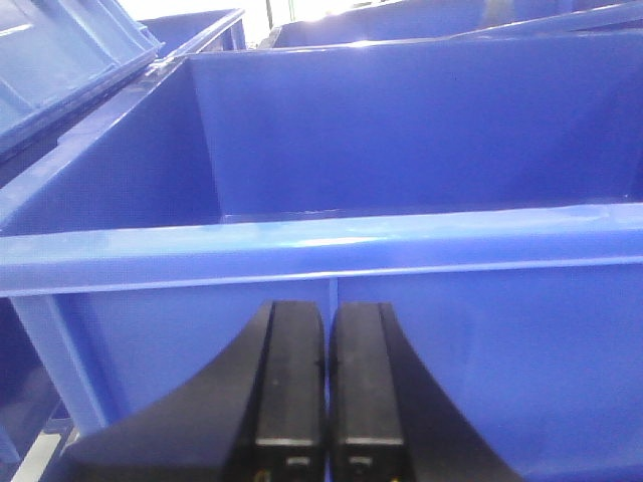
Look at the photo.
If you stretched a string from the blue bin seen at <322, 250> straight to the surface at <464, 75>, how long would it be?
roughly 0.363m
If you stretched a string from the surface at <288, 200> straight to the surface at <252, 306>, how long would it be?
roughly 0.353m
If you stretched a string from the surface at <633, 184> straight to the surface at <310, 40>, how long would it be?
roughly 0.569m
If you stretched a string from the surface at <571, 71> straight to the surface at <233, 405>, how long would it be?
roughly 0.484m
